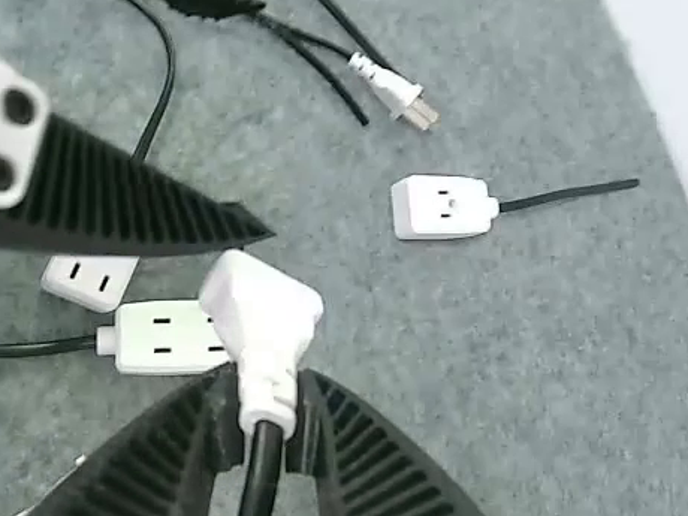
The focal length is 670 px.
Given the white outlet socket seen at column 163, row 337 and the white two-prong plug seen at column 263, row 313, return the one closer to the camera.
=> The white two-prong plug.
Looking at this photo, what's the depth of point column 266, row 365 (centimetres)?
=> About 12.4 centimetres.
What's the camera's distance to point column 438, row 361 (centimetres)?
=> About 34.8 centimetres.
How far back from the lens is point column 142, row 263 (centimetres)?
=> About 28.8 centimetres.
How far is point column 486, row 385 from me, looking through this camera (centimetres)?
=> About 35.9 centimetres.
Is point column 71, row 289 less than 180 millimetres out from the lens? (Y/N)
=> N.
